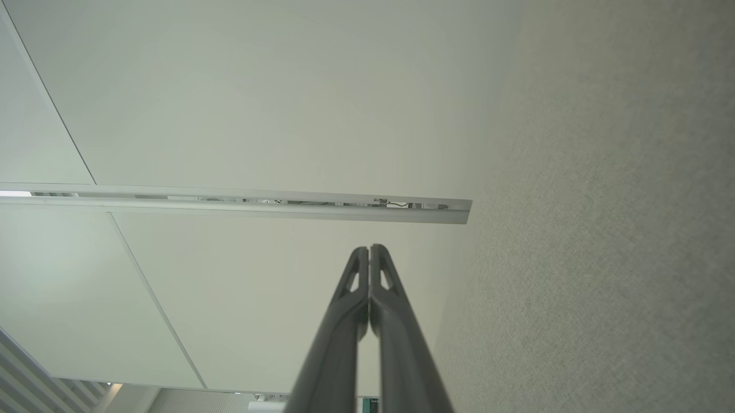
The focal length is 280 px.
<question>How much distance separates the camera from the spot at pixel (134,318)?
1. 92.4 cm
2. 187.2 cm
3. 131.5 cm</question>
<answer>1</answer>
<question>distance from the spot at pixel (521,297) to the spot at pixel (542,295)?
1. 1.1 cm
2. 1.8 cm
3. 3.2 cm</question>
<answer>3</answer>
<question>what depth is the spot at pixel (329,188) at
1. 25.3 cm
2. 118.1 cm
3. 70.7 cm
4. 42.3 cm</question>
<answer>3</answer>
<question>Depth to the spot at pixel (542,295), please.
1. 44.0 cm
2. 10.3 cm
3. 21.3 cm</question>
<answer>3</answer>
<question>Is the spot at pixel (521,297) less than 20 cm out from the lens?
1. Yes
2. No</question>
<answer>2</answer>
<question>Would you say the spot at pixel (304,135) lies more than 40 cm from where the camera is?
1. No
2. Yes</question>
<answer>2</answer>
